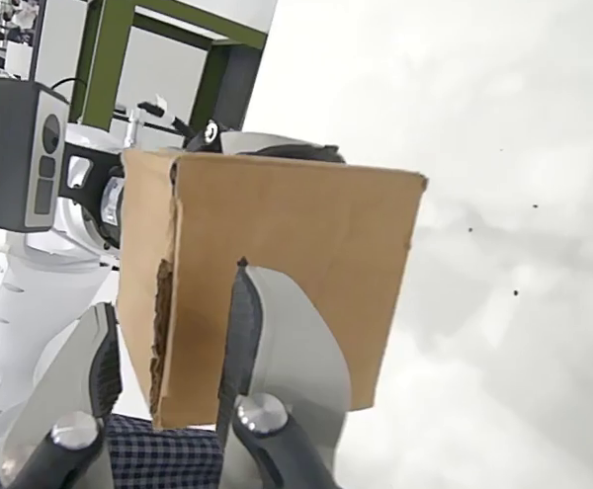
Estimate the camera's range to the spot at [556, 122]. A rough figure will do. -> About 31 cm.
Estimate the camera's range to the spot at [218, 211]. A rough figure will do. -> About 14 cm.
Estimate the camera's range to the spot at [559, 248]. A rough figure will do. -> About 29 cm.
